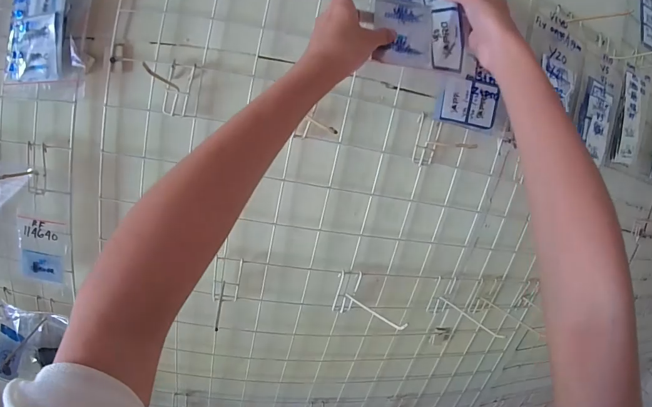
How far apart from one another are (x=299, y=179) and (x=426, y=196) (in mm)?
180

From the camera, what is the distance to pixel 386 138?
481 millimetres

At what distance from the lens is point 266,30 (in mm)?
408

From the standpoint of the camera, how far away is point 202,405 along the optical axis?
590 mm

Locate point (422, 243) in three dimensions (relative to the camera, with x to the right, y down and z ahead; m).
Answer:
(0.144, 0.058, 0.557)

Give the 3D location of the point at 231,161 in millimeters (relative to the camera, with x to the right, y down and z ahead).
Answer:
(-56, -25, 225)

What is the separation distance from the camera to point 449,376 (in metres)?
0.702

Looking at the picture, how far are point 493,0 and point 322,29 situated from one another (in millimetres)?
170

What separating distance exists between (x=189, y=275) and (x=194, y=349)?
0.389 m

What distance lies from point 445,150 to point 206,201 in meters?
0.377

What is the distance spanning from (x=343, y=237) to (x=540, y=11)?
0.446 meters

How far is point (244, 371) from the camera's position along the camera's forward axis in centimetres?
57.5

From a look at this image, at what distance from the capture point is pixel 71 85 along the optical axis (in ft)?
1.186

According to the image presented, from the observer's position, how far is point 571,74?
482mm

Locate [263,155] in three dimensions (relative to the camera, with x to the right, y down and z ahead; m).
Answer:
(-0.042, -0.032, 0.254)

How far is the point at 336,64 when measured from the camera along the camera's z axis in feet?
0.929

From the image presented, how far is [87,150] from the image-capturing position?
0.408m
